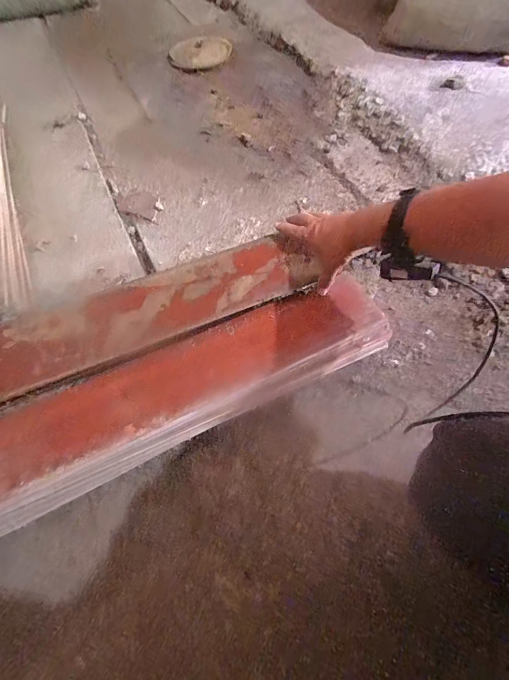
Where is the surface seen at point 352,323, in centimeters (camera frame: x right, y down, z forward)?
(16.5, -2.8, 55.2)

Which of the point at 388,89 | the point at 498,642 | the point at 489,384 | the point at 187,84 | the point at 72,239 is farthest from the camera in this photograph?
the point at 187,84

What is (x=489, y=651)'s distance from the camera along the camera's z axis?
44.0 cm

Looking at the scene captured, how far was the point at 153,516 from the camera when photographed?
1.780 feet

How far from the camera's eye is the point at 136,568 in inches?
20.00

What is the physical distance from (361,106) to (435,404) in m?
0.776

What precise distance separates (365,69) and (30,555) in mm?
1331

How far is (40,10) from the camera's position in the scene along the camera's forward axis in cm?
128.1

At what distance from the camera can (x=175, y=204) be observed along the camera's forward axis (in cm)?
76.4

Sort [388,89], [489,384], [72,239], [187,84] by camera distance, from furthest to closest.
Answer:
1. [187,84]
2. [388,89]
3. [72,239]
4. [489,384]

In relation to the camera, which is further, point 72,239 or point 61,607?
point 72,239

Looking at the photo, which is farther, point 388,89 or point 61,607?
point 388,89

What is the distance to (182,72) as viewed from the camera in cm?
103.0

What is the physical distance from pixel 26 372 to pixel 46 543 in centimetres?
26.9

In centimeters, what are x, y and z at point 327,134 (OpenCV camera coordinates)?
(19.3, -54.0, 86.6)

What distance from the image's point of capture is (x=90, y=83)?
3.265ft

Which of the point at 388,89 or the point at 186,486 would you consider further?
the point at 388,89

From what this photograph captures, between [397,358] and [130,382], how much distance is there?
50.3 centimetres

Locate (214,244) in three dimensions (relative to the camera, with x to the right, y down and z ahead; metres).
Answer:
(-0.085, -0.204, 0.706)

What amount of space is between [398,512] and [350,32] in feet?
4.395

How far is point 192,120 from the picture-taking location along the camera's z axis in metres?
0.914

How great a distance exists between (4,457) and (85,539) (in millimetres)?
188

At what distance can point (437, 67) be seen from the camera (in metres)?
0.886
